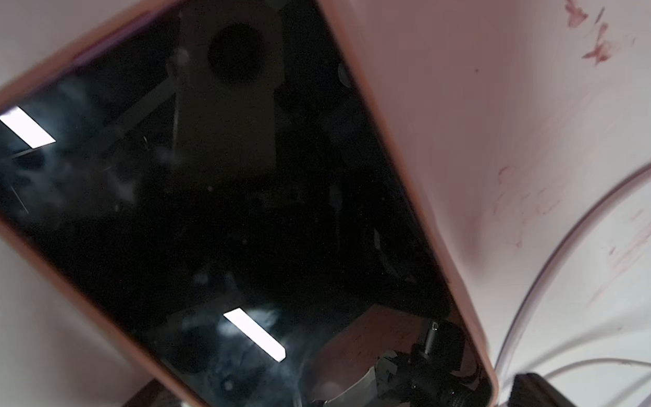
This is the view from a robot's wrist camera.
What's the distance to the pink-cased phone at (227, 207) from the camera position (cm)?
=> 8.3 cm
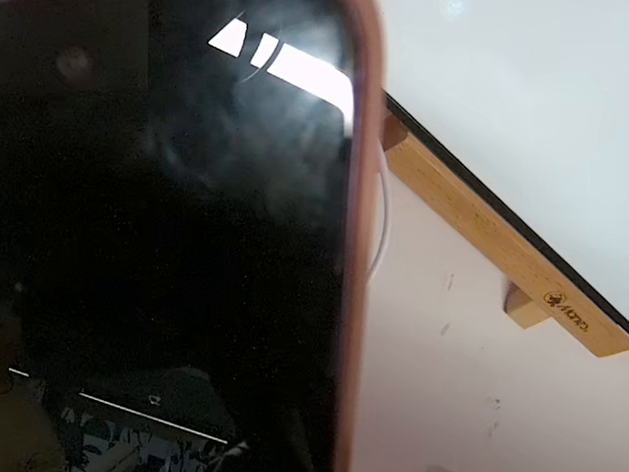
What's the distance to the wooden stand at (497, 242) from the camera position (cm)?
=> 39.1 cm
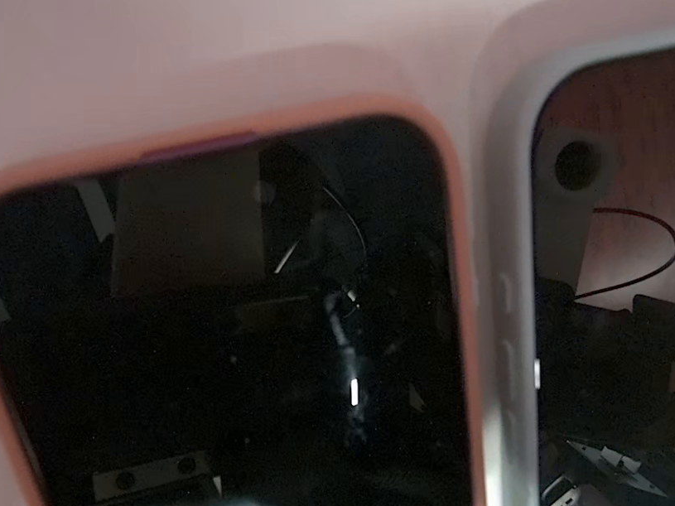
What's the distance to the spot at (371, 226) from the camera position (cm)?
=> 9.1 cm
